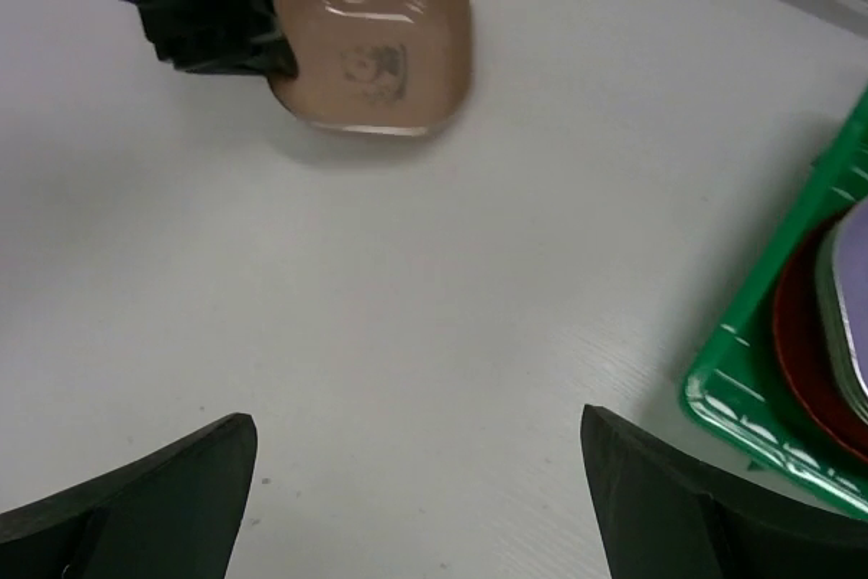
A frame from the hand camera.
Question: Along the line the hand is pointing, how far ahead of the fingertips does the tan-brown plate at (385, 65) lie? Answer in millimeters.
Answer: 353 millimeters along the approach axis.

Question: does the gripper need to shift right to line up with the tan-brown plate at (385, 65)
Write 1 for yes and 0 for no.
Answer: 0

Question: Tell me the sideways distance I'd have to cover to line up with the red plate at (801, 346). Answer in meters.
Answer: Best guess: 0.213 meters to the right.

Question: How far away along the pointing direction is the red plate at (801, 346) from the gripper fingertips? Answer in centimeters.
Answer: About 12.5 centimeters, forward only.

